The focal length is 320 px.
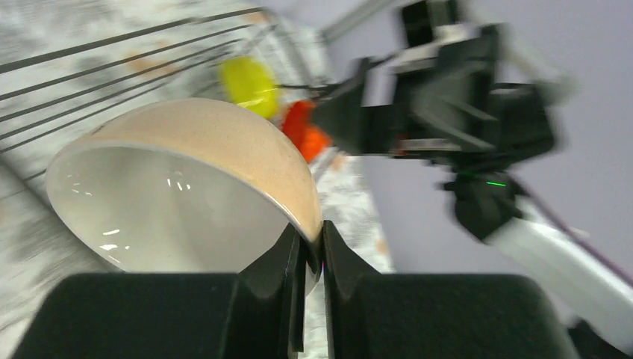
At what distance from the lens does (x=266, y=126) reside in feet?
0.437

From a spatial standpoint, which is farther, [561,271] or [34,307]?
[561,271]

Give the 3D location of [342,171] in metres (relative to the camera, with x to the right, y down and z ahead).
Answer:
(0.058, -0.027, 0.758)

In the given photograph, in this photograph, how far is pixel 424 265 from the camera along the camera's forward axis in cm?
84.2

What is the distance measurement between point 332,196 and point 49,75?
50.0 centimetres

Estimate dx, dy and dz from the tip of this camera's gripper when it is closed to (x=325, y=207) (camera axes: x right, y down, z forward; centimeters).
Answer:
(1.8, 3.2, 51.8)

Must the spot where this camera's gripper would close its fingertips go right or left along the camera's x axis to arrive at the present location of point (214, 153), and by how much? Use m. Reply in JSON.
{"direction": "left", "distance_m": 0.032}

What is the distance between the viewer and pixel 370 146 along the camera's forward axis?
306mm

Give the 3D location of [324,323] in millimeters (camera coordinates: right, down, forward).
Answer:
(11, 249, 568)

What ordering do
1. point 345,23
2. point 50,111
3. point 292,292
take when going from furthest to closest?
point 345,23 → point 50,111 → point 292,292

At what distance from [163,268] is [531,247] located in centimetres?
35.5

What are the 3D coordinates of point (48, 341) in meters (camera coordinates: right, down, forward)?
(-0.025, 0.015, 0.030)

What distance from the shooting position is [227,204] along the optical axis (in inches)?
7.51

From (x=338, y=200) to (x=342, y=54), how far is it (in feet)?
1.378

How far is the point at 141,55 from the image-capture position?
17.12 inches

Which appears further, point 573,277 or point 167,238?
point 573,277

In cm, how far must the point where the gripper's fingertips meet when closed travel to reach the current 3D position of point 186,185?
8.5

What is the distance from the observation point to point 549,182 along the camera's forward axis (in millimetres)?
656

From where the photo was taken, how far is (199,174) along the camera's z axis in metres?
0.184

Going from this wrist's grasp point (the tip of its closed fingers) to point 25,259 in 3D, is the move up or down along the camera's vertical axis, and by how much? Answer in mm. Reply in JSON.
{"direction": "down", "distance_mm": 51}

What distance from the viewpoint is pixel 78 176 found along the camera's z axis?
138mm

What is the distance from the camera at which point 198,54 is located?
1.681ft

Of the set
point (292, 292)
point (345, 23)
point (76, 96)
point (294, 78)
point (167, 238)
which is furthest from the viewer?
point (345, 23)

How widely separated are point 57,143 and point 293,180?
0.338 meters

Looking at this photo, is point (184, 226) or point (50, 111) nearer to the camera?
point (184, 226)

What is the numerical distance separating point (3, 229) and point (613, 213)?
90.7cm

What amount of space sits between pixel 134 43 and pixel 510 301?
52.3 centimetres
